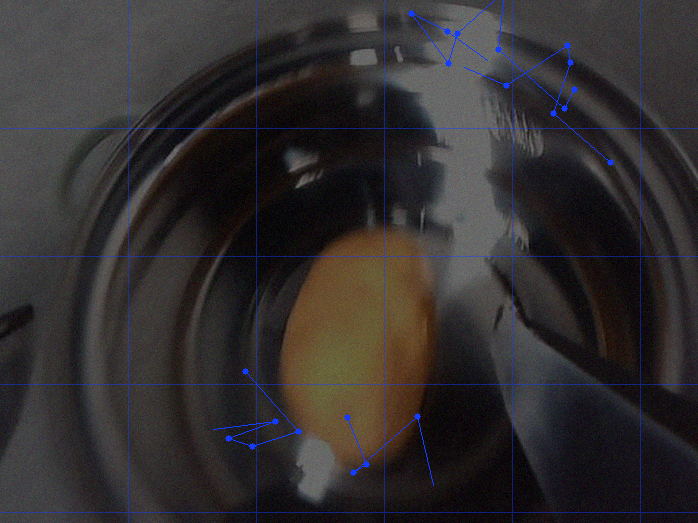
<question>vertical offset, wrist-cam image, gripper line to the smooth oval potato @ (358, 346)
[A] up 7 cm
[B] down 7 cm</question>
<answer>B</answer>
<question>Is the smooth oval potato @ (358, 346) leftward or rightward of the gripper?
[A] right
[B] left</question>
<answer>A</answer>
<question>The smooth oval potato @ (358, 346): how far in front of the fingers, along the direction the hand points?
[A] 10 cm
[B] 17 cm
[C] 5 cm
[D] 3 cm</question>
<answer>A</answer>
